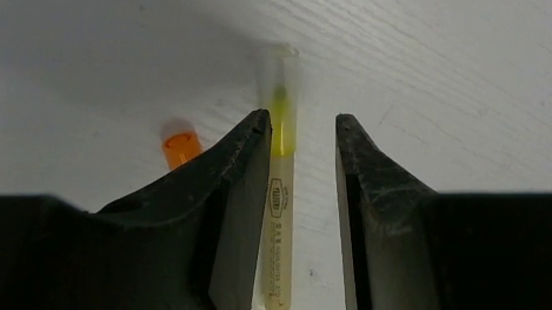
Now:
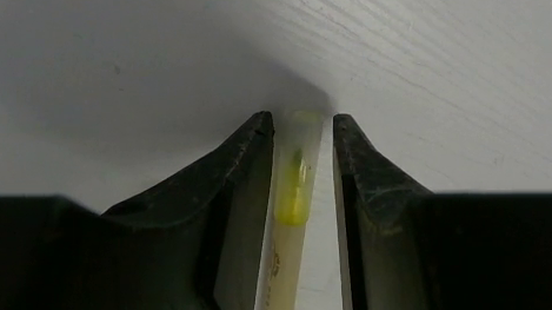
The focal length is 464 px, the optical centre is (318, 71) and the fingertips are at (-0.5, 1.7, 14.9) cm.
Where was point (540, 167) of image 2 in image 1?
[521, 120]
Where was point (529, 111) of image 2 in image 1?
[509, 65]
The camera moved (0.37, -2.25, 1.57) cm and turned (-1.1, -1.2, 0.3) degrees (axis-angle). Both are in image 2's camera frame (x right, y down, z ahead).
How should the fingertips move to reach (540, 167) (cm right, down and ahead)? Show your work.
Same point in image 1: (521, 120)
Lens distortion: small
Corrected for the turn = (521, 120) rotated by (1.1, 1.2, -0.3) degrees = (533, 110)
Parallax in y = 110 - 167 = -57 px
Pixels from centre = 110 - 71 = 39 px
Depth = (focal length * move down - pixels from centre * move ahead) / parallax = (464 * (-2.25) - 39 * 1.57) / (-57) = (-1044 - 61.23) / (-57) = -1105.23 / (-57) = 19.4 cm
Right of the camera = (x - centre x) * depth / focal length = (540 - 318) * 19.4 / 464 = 9.3 cm
Down from the camera = (y - centre y) * depth / focal length = (167 - 71) * 19.4 / 464 = 4.0 cm
Offset = (right, down, depth) - fingertips = (9.3, 4.0, 19.4) - (-0.5, 1.7, 14.9) = (9.8, 2.3, 4.5) cm
Between the fingers? no
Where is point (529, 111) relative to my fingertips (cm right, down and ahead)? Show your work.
Same point in image 1: (509, 65)
Lens distortion: small
Corrected for the turn = (509, 65) rotated by (1.1, 1.2, -0.3) degrees = (520, 55)
Parallax in y = 55 - 111 = -56 px
Pixels from centre = 55 - 71 = -16 px
Depth = (focal length * move down - pixels from centre * move ahead) / parallax = (464 * (-2.25) - (-16) * 1.57) / (-56) = (-1044 - (-25.12)) / (-56) = -1018.88 / (-56) = 18.2 cm
Right of the camera = (x - centre x) * depth / focal length = (529 - 318) * 18.2 / 464 = 8.3 cm
Down from the camera = (y - centre y) * depth / focal length = (111 - 71) * 18.2 / 464 = 1.6 cm
Offset = (right, down, depth) - fingertips = (8.3, 1.6, 18.2) - (-0.5, 1.7, 14.9) = (8.8, -0.1, 3.3) cm
Between the fingers? no
